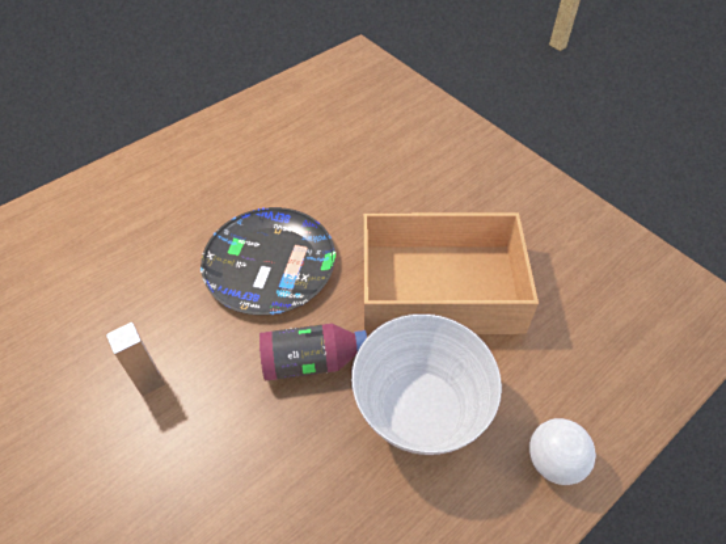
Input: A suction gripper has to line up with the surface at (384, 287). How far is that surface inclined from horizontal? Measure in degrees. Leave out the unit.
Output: 0
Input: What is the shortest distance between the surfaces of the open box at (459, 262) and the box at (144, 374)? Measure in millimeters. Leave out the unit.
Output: 252
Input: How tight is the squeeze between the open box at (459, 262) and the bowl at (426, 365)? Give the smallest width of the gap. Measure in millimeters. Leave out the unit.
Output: 23
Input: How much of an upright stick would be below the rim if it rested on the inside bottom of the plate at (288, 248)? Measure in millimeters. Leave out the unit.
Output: 15
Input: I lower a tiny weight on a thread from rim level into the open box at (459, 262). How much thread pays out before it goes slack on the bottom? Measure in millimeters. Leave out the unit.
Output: 68
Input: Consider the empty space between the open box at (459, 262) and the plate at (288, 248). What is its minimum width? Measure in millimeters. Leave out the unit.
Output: 39
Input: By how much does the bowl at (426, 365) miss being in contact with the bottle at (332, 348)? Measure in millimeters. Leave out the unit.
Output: 21
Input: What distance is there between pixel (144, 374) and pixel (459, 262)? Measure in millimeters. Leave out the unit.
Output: 431
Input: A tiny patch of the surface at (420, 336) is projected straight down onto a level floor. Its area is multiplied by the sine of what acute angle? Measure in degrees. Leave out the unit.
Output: 23
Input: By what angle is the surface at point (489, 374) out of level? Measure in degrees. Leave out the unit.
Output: 73
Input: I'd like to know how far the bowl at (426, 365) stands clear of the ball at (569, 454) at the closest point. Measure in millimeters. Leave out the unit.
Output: 55
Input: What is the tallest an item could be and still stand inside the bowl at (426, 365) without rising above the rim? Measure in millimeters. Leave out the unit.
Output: 76
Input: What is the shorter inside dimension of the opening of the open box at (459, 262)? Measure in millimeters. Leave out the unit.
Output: 134
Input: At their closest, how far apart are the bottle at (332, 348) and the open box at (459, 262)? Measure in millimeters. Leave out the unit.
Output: 13
